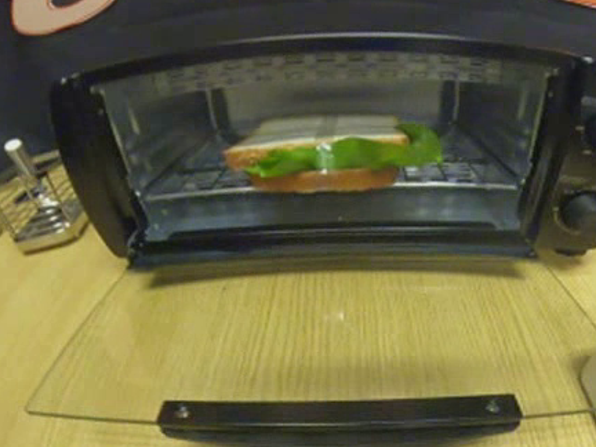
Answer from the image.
how far away is the toaster oven @ (x=349, y=151) from the camera in this shot 28.7 centimetres
What's the distance to point (x=91, y=251) from the camera position? 39.6 centimetres
How far is the toaster oven @ (x=349, y=151) located from point (x=420, y=261)? 10.8 centimetres
Of the two, point (x=82, y=438) and point (x=144, y=323), which one is farther back? point (x=144, y=323)
